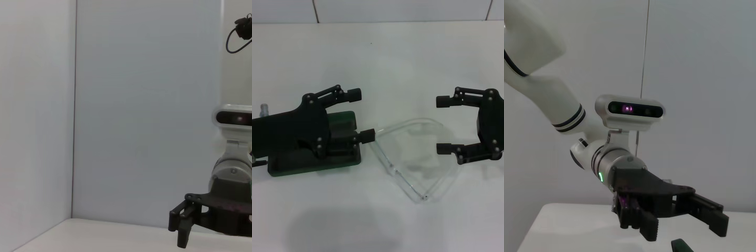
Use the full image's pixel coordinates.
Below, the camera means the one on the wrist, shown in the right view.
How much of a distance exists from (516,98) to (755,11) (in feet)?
2.11

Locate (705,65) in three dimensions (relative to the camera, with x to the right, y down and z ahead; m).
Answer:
(0.196, -0.155, 0.825)

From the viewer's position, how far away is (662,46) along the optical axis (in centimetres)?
80.8

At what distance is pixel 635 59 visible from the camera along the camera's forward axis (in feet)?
2.65

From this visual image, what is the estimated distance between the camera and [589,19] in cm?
78.6

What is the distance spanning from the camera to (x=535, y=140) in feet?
2.67

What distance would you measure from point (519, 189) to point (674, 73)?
50.0 cm

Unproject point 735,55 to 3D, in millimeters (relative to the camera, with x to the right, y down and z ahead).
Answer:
(273, -181, 830)

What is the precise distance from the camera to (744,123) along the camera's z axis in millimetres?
858

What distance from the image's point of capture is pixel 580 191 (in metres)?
0.84

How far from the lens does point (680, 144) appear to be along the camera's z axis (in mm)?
849

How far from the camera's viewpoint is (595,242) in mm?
645

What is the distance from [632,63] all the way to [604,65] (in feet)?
0.24

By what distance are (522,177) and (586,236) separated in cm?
26.3

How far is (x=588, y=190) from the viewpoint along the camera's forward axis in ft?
2.76

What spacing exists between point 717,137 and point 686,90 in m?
0.15

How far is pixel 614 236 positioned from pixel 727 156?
0.39 metres

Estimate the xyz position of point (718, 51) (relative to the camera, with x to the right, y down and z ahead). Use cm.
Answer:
(22.7, -19.1, 82.3)
